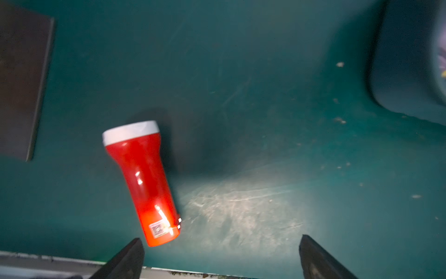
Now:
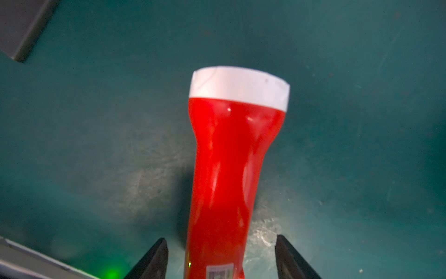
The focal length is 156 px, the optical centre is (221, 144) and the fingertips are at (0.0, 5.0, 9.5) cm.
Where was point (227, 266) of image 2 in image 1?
[160, 221]
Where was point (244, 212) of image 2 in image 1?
[158, 185]
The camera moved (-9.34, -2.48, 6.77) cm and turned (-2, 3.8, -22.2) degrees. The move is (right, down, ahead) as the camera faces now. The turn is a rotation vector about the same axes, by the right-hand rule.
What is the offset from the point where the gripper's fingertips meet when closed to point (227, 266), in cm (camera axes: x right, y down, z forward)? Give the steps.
In image 1: (160, 221)
Lens distortion: small
Without the rotation = (160, 221) rotated by (2, -3.8, 22.2) degrees = (125, 186)
Disparity in x = 125 - 227 = -102 px
Pixels from centre = 125 - 221 = -96 px
Depth = (focal length * move right - pixels from centre * move ahead) / disparity = (156 * (-9.34) - (-96) * 6.77) / (-102) = (-1457.04 - (-649.92)) / (-102) = -807.12 / (-102) = 7.9 cm
Right of the camera: about 0.3 cm
Down from the camera: about 5.8 cm
From the fingertips = (right, down, depth) - fingertips = (0.3, 5.8, 7.9) - (0.0, 5.0, 9.5) = (0.3, 0.8, -1.6) cm
If I closed now, would that point be between the fingertips? yes
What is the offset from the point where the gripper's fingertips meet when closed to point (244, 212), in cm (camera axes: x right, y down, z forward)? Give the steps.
In image 1: (158, 185)
Lens distortion: small
Without the rotation = (158, 185) rotated by (2, -3.8, 22.2) degrees = (136, 151)
Disparity in x = 136 - 244 = -108 px
Pixels from centre = 136 - 221 = -85 px
Depth = (focal length * move right - pixels from centre * move ahead) / disparity = (156 * (-9.34) - (-85) * 6.77) / (-108) = (-1457.04 - (-575.45)) / (-108) = -881.59 / (-108) = 8.2 cm
Right of the camera: about 1.2 cm
Down from the camera: about 3.3 cm
From the fingertips = (right, down, depth) - fingertips = (1.2, 3.3, 8.2) - (0.0, 5.0, 9.5) = (1.2, -1.7, -1.3) cm
If I closed now, would that point be between the fingertips? no
